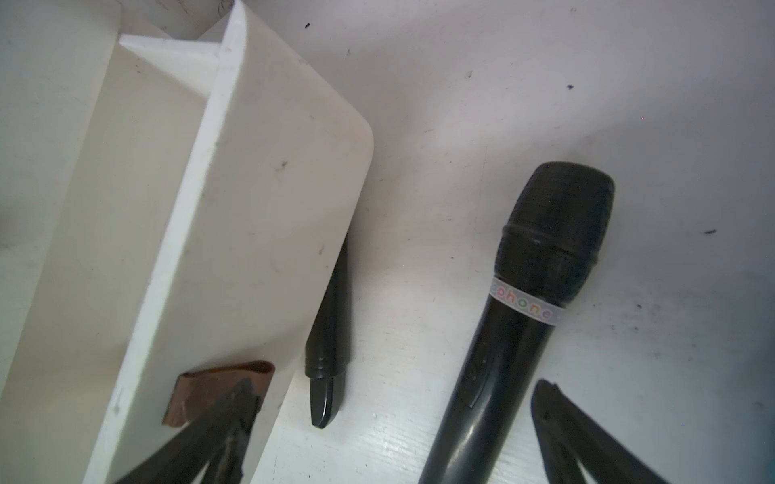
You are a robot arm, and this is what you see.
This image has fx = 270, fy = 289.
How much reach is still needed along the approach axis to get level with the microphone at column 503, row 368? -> 31 mm
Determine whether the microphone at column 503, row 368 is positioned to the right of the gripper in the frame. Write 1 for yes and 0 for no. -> 1
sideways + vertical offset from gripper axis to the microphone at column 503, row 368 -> right by 54 mm, down by 24 mm
